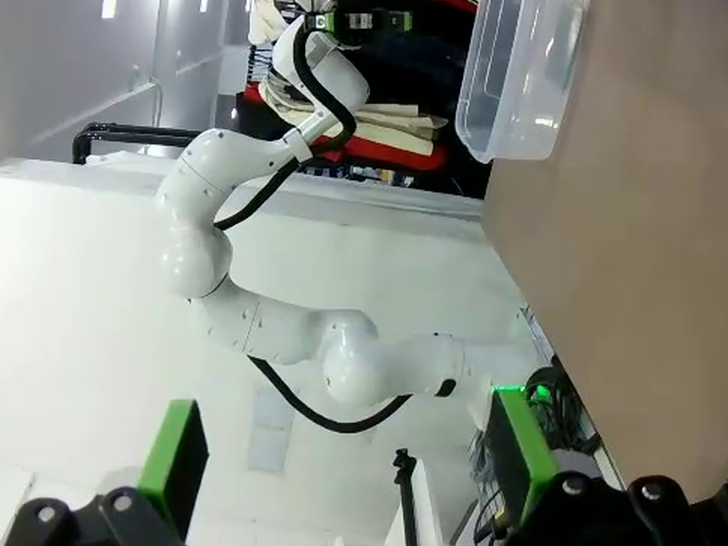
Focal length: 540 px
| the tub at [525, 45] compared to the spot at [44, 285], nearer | The tub at [525, 45] |
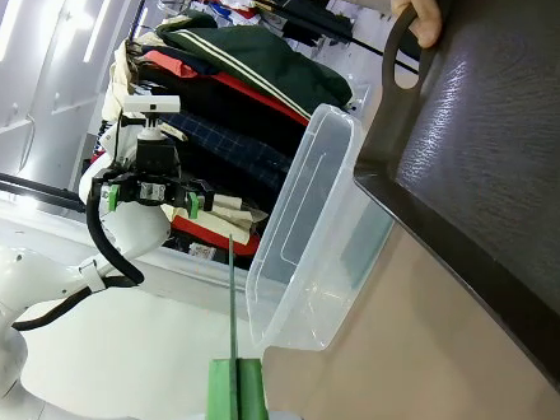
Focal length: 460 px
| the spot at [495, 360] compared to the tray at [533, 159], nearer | The tray at [533, 159] |
